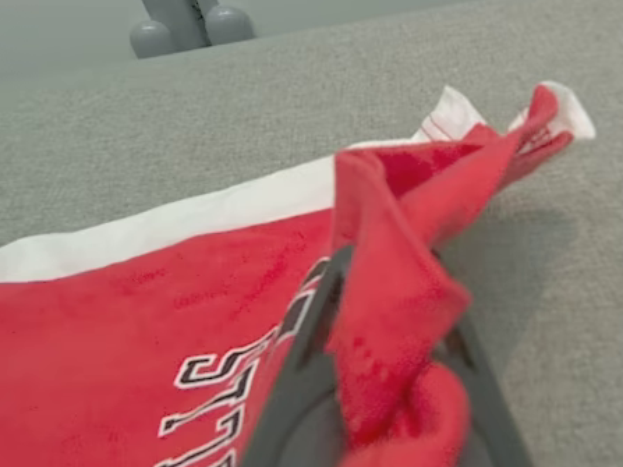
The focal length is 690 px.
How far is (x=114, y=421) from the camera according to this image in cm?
17.1

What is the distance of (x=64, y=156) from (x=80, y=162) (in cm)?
1.0

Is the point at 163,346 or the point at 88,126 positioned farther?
the point at 88,126

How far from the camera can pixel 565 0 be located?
0.285 meters

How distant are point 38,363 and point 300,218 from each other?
8.1cm

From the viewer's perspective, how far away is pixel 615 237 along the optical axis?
0.182 meters

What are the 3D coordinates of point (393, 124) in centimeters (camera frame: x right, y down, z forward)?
(2.9, -3.9, 24.1)

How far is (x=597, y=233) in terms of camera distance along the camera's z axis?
0.184m

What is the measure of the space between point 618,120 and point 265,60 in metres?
0.154

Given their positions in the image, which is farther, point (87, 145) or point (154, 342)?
point (87, 145)

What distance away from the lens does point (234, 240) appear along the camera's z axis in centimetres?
20.6

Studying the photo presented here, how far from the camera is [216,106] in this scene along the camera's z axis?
28.0 cm

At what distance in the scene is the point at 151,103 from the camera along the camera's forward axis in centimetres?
29.5

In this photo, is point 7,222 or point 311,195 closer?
point 311,195

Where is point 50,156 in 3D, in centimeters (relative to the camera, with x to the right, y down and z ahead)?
(-10.1, -3.0, 27.9)

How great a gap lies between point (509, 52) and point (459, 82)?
0.091 ft

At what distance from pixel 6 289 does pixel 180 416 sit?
0.078 m

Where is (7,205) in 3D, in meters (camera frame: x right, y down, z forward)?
(-0.109, -0.010, 0.259)

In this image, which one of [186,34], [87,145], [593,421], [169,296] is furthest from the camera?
[186,34]

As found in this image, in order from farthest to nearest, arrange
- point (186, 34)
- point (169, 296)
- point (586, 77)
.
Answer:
point (186, 34) > point (586, 77) > point (169, 296)

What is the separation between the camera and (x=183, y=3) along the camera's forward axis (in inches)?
23.80

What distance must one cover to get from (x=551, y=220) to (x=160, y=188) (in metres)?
0.133

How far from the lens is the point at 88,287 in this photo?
20.6 cm
